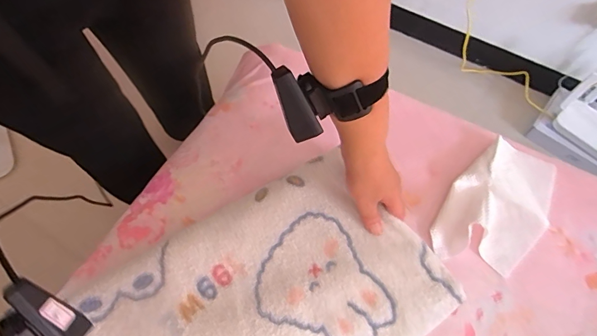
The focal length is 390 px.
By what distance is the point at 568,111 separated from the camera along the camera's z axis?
111.5cm

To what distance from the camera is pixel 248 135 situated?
0.592 meters

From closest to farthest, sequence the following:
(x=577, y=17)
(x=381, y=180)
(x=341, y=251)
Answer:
1. (x=381, y=180)
2. (x=341, y=251)
3. (x=577, y=17)

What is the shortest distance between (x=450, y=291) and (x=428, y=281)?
0.086 ft

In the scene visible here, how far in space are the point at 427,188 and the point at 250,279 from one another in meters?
0.275

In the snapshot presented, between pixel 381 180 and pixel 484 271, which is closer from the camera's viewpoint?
pixel 381 180

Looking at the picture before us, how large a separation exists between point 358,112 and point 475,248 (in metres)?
0.280

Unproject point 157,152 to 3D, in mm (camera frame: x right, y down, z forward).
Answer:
(-282, -31, 771)

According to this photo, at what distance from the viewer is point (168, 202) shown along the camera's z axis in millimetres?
544

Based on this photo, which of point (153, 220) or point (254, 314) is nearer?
point (254, 314)

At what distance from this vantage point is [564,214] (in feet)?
1.723

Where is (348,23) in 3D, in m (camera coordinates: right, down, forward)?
(0.036, -0.106, 0.283)

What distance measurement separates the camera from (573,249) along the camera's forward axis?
511 mm

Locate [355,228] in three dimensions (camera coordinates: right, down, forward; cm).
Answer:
(6.8, 7.2, 46.4)

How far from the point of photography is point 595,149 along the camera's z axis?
1071 mm

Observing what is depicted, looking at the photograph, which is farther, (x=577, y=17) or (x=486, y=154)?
(x=577, y=17)

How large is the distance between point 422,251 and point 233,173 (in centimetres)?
27.5

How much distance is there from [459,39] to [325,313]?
3.529 ft

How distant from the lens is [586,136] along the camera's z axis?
1.083m

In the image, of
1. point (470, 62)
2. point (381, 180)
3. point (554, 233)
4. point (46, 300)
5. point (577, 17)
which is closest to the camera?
point (46, 300)

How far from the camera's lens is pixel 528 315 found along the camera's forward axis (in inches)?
18.84

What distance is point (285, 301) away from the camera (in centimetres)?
42.8

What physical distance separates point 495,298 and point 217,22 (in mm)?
1408
